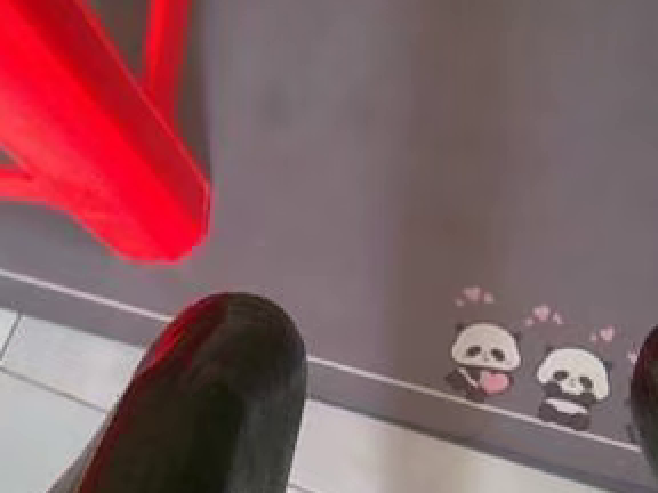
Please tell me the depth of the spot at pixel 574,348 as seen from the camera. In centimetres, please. 64.6 cm
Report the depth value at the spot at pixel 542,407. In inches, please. 25.2 in
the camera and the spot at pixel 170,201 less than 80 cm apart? yes
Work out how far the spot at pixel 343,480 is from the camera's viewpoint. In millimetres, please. 643 mm
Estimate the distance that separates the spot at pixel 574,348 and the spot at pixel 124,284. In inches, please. 12.9 in
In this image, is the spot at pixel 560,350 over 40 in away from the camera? no
